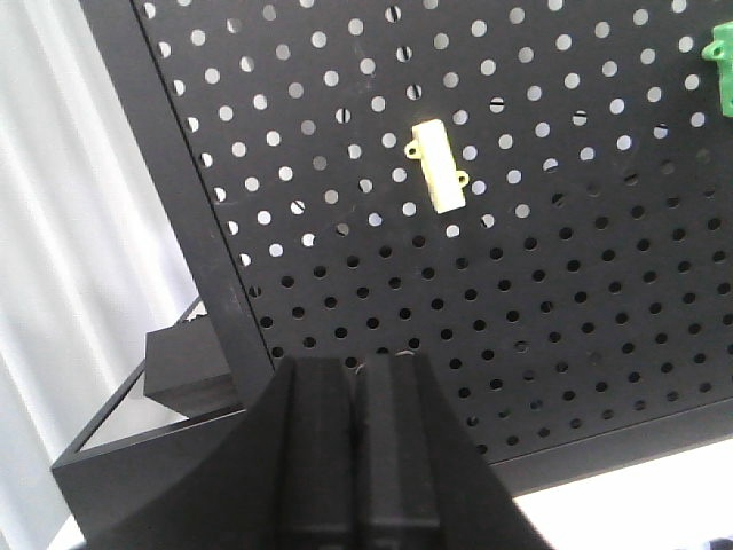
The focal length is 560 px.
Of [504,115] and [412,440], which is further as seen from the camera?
[504,115]

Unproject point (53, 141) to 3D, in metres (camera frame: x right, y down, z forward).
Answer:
(-0.512, -0.183, 0.963)

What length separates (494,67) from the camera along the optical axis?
237 mm

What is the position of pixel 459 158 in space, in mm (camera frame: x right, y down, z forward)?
(45, -40, 246)

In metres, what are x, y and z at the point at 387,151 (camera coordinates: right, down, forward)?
(0.014, -0.042, 0.244)

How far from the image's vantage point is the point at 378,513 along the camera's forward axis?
6.8 centimetres

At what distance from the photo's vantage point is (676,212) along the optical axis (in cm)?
25.1

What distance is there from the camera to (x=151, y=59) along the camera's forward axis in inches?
9.24

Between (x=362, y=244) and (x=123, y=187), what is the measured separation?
0.814 meters

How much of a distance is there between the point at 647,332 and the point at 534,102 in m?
0.121

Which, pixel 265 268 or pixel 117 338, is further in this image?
pixel 117 338

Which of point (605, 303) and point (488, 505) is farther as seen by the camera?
point (605, 303)

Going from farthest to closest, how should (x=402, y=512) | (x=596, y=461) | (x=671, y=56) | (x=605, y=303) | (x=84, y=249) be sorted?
(x=84, y=249)
(x=596, y=461)
(x=605, y=303)
(x=671, y=56)
(x=402, y=512)

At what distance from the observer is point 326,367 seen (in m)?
0.102

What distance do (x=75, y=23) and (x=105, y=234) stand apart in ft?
1.137

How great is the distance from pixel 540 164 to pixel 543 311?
0.069 meters

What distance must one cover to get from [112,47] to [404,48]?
0.395ft

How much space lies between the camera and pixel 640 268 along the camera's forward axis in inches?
10.15

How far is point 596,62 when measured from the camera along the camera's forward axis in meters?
0.236

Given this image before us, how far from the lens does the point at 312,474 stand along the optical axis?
7.5 cm

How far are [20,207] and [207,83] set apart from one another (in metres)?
0.911

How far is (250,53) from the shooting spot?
0.767 ft

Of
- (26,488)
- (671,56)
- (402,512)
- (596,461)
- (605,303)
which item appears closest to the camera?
(402,512)
